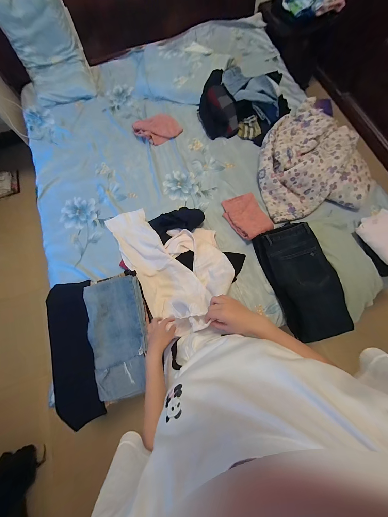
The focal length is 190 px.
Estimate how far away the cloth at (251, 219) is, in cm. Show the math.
Edges: (226, 199), (253, 238)
True span ~ 23.9 cm
Span in pixels = sqrt((253 - 226)**2 + (238 - 199)**2) = 47 px
Depth = focal length * true span / span in pixels = 190 * 23.9 / 47 = 96.6 cm
